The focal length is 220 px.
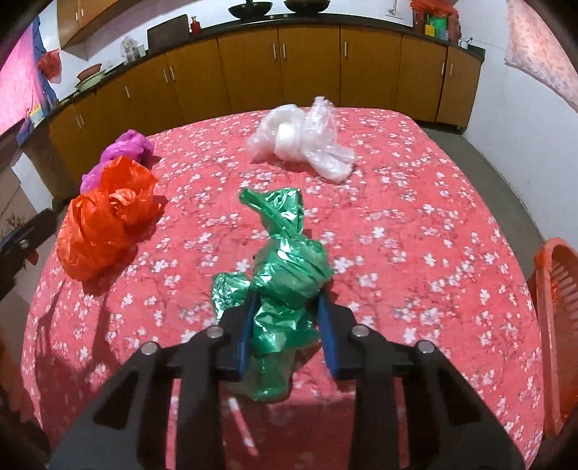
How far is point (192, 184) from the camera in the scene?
0.686ft

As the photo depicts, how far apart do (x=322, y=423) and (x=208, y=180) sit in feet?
0.728

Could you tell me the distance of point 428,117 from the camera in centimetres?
127.0

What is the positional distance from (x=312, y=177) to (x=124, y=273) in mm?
188

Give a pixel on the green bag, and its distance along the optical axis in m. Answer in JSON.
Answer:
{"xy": [289, 278], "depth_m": 0.101}

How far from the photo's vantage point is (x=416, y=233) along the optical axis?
0.150m

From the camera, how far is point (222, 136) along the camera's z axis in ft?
0.913

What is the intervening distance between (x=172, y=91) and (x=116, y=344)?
1.666 m

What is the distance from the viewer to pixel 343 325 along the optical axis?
0.083 m

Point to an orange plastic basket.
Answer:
[553,325]

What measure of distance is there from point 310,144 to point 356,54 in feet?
4.541

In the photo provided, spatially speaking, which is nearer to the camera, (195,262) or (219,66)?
(195,262)

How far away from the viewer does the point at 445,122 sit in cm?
126.6

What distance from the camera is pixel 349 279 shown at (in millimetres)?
132

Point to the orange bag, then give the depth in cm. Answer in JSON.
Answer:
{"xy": [105, 221], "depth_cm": 13.0}

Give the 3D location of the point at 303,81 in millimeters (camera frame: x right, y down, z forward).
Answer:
(99, -998, 1172)

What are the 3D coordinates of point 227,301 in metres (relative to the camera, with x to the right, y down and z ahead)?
(-0.033, 0.036, 0.115)

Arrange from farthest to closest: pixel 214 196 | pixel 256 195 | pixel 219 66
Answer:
pixel 219 66 > pixel 214 196 > pixel 256 195

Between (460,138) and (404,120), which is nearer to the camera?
(404,120)

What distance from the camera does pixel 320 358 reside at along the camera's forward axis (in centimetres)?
10.3
